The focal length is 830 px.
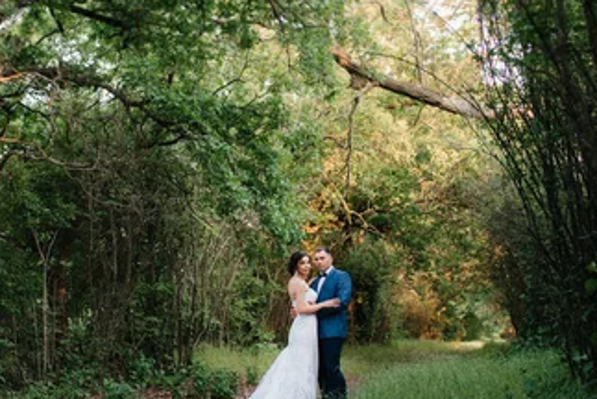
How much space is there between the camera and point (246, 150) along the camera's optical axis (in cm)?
1209

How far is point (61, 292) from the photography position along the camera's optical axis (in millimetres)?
11513

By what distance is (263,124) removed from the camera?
12.2 metres

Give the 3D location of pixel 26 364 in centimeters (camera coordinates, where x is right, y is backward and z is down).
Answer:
(-363, -1084, 222)

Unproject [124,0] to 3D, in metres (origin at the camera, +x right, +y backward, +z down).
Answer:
(-2.49, -11.62, -2.86)

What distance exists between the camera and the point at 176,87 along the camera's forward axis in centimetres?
1157

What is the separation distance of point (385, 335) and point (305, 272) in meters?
14.2

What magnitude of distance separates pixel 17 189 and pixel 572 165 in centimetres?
765

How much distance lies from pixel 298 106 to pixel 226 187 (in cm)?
606

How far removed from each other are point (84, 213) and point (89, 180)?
74cm

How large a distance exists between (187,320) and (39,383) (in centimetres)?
317

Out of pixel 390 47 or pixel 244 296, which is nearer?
pixel 244 296

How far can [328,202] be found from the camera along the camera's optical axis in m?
20.3

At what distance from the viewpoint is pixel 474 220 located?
62.6 feet

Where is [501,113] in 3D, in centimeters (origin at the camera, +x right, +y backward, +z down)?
(154, -649, -66)

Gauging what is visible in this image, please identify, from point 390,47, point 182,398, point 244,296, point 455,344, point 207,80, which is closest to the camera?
point 182,398

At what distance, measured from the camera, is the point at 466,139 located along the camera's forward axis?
63.5ft

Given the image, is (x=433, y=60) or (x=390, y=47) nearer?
(x=433, y=60)

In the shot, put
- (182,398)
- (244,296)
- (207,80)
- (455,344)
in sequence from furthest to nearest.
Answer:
(455,344)
(244,296)
(207,80)
(182,398)

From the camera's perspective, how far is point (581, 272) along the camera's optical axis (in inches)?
239

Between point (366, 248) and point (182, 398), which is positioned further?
point (366, 248)

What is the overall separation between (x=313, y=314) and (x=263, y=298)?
297 inches

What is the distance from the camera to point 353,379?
48.4 feet
